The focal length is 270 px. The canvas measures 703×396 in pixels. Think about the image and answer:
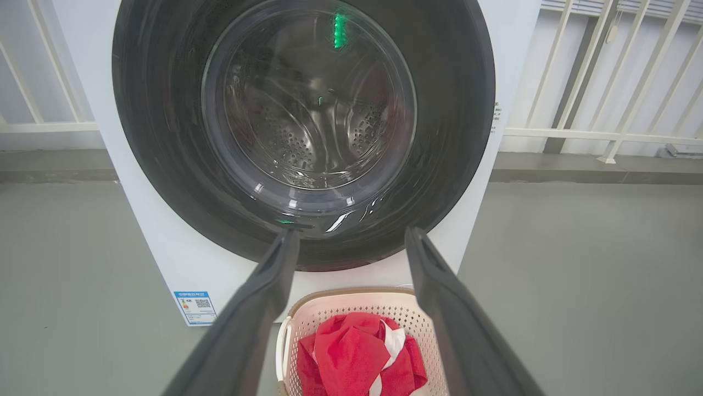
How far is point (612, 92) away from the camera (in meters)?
1.267

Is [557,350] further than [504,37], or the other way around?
[557,350]

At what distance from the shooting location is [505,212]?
1.056 meters

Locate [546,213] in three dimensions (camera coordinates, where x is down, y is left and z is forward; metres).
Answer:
(0.080, -0.775, 1.051)

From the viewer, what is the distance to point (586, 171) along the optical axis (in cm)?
130.8

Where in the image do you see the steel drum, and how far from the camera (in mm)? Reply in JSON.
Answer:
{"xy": [313, 136], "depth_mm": 438}

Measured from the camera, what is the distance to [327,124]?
0.428 metres

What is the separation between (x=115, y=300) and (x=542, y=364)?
3.271 feet

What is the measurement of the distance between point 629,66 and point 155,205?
191.0 cm

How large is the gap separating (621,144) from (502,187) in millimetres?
828

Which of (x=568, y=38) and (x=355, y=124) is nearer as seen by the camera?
(x=355, y=124)

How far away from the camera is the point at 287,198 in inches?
18.34

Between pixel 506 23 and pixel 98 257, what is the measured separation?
1.141m

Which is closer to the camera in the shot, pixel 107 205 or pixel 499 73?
pixel 499 73

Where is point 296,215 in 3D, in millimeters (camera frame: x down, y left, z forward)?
(38, 93, 453)

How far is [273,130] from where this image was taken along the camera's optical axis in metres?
0.425

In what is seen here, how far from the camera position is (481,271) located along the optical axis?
2.522ft

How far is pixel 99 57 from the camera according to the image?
0.307 metres
